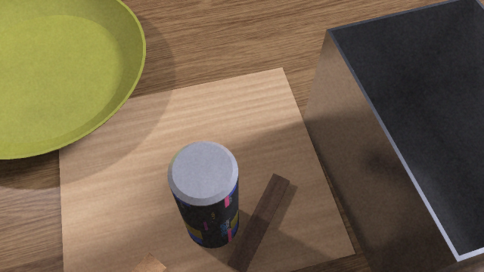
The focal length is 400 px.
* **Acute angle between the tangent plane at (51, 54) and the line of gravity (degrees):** 90°
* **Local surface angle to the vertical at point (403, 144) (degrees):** 90°
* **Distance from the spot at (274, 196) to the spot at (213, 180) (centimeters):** 14.2 cm
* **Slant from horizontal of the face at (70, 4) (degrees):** 35°
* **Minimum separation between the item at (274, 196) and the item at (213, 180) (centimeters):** 0.6 cm
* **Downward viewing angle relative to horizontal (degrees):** 61°
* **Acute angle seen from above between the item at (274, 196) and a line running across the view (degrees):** 63°
